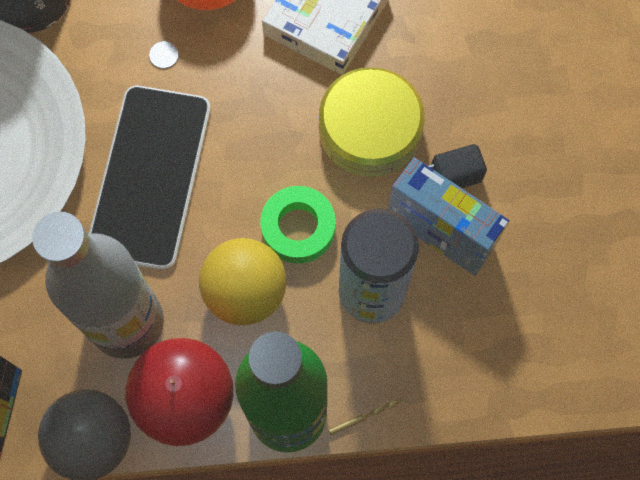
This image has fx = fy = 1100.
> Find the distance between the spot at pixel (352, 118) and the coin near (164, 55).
Roughly 17.6 cm.
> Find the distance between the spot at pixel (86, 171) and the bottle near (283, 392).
Roughly 33.6 cm.
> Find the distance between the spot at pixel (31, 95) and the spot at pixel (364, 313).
Roughly 33.4 cm.
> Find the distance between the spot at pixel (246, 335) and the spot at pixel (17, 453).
Roughly 19.5 cm.
